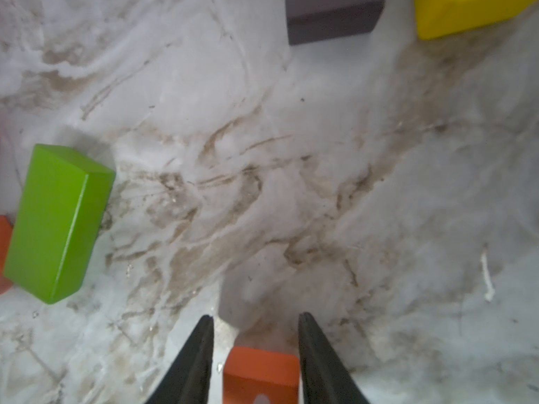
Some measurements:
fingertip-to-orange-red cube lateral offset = 0.1 cm to the right
